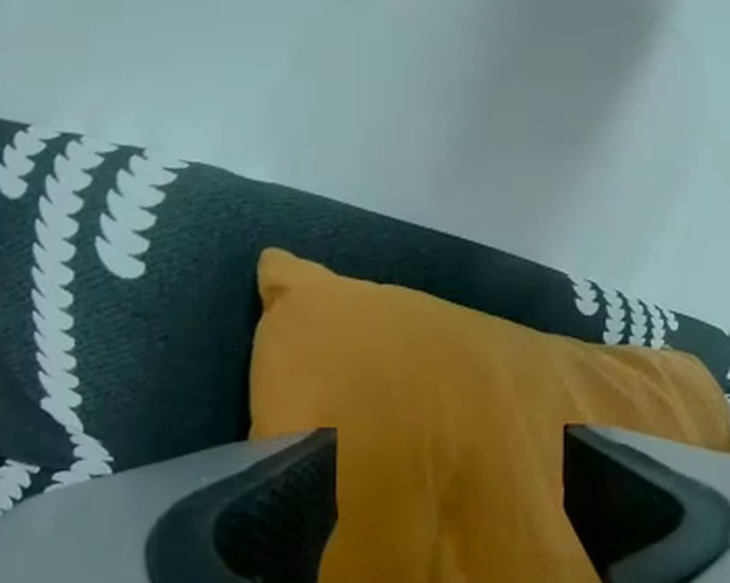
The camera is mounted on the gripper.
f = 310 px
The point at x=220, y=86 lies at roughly 23 cm from the camera.
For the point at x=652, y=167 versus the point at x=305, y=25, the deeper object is the point at x=652, y=167.
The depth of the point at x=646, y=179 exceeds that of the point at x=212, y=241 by 5 cm.
